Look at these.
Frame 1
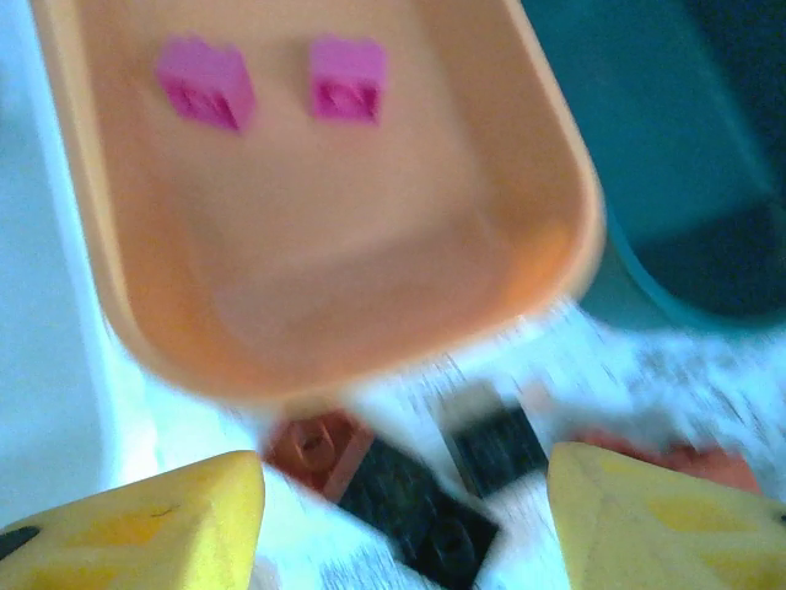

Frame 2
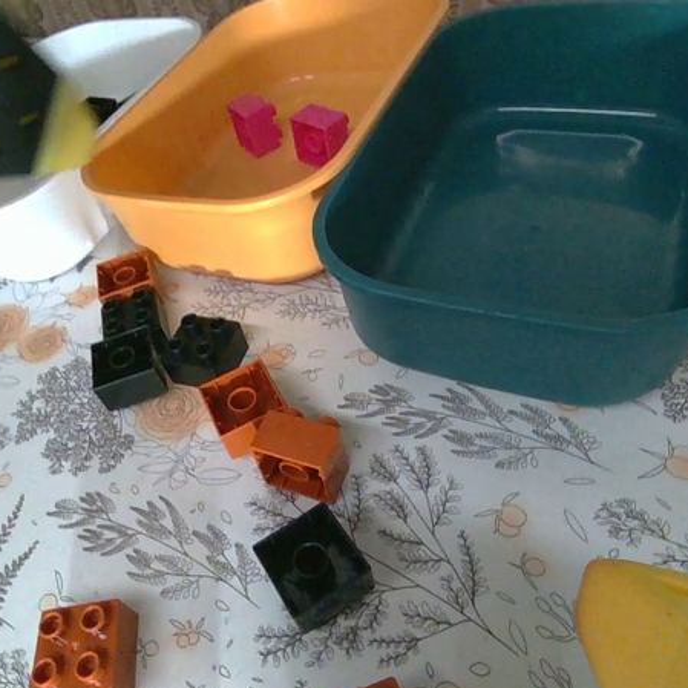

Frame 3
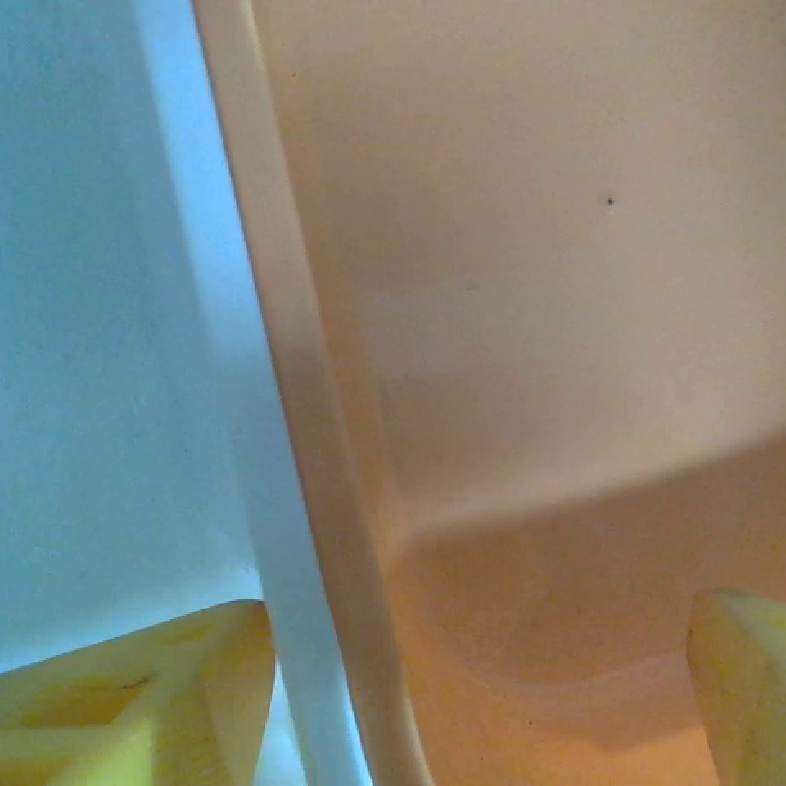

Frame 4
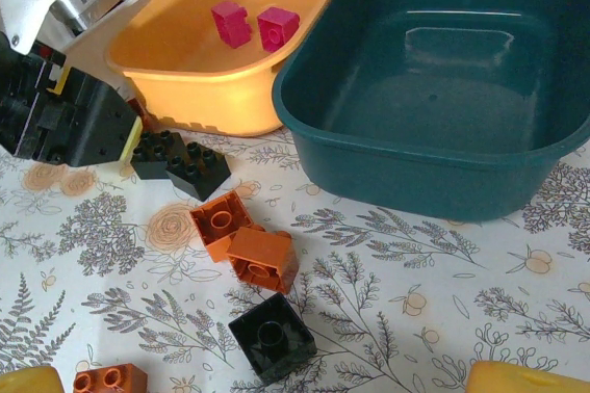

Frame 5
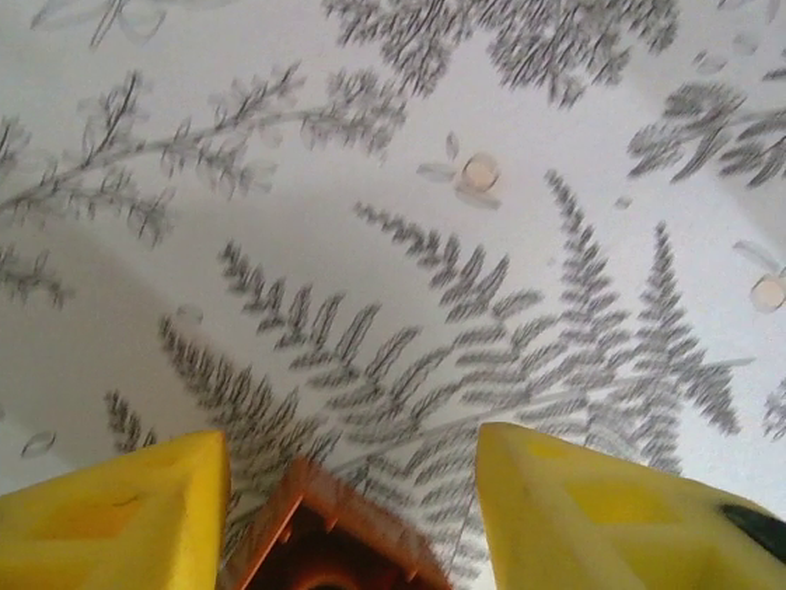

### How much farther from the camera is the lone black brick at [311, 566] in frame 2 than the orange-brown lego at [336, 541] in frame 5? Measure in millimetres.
121 mm

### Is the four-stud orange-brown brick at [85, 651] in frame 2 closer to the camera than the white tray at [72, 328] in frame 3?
No

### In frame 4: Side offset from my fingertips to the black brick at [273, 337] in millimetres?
6 mm right

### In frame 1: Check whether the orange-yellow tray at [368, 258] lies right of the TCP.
No

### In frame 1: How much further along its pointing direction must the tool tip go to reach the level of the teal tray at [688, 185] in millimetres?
Around 184 mm

